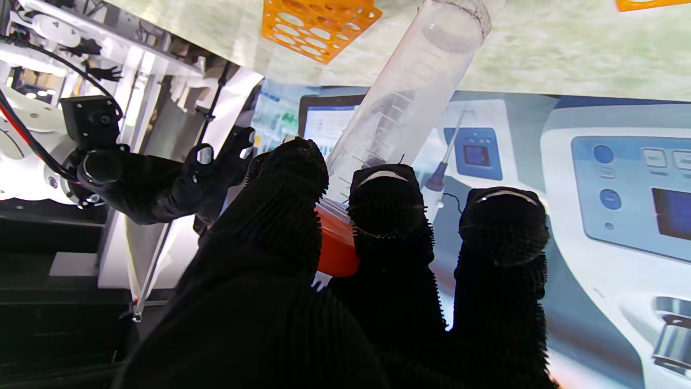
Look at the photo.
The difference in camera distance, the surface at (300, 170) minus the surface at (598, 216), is -34.1 centimeters.
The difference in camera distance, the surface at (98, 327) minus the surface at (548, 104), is 289.7 centimeters.
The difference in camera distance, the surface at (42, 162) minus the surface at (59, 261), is -328.3 centimeters.
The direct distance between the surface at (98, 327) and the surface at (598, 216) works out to 464.8 centimeters.
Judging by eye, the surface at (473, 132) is 58.8 centimeters from the camera.
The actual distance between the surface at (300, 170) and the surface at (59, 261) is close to 497.0 centimeters.
